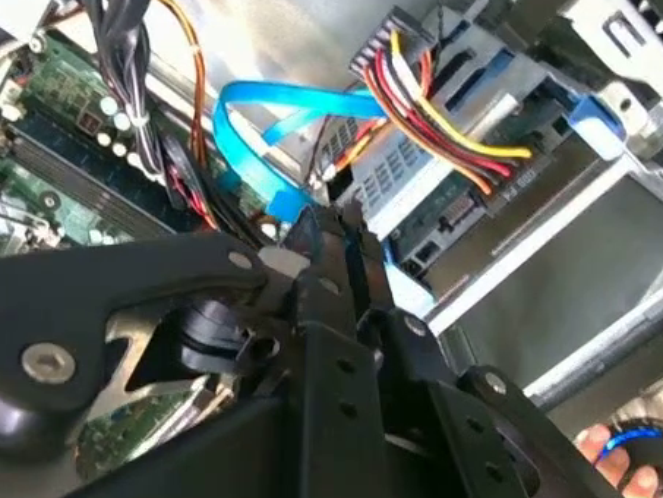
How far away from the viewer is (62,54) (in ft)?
0.930

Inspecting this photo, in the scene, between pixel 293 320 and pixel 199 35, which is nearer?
pixel 293 320

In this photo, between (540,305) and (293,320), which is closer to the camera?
(293,320)

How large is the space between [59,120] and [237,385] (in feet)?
0.817

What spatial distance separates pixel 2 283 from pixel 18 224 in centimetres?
27.6

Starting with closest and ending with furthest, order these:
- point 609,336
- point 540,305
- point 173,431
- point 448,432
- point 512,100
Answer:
point 448,432 < point 512,100 < point 609,336 < point 540,305 < point 173,431

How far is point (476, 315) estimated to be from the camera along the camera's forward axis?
0.296 metres

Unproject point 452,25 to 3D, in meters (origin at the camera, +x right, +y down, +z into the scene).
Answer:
(0.054, -0.100, 0.270)

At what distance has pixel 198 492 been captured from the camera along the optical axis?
64 millimetres

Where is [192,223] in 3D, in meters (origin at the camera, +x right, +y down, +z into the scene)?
(-0.072, -0.013, 0.297)

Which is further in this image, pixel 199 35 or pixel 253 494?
pixel 199 35

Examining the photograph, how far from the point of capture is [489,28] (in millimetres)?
232

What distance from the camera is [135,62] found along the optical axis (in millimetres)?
223

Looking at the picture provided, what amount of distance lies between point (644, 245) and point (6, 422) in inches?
9.05

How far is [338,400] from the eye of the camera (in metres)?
0.081

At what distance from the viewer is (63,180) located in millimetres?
301

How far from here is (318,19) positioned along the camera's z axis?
0.985ft

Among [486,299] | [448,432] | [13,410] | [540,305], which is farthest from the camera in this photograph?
[486,299]

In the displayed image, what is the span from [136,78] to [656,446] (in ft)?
1.398

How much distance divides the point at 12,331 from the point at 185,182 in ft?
0.660

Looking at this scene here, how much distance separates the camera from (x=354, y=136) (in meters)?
0.259

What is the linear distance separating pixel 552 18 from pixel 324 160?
138mm

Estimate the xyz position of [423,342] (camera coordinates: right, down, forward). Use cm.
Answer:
(1.9, 2.0, 12.3)
